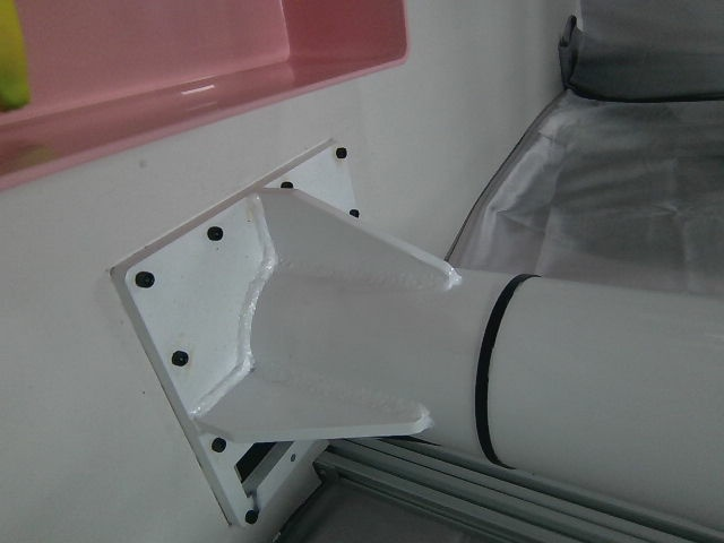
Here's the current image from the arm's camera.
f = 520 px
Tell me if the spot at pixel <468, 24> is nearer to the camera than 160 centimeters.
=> Yes
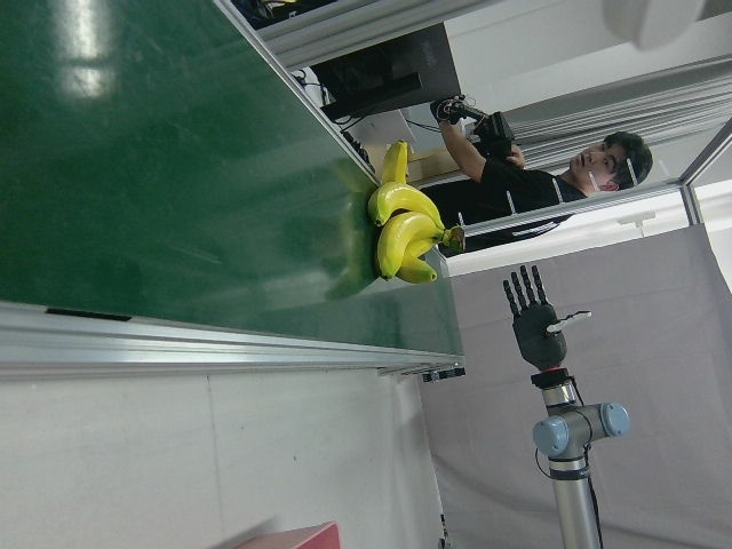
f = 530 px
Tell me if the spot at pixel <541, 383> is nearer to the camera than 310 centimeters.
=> Yes
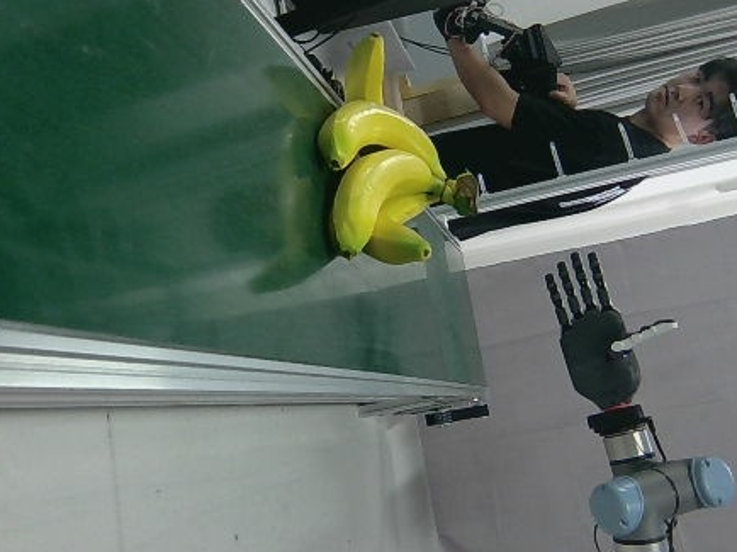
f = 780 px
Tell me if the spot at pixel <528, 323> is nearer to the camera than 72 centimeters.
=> No
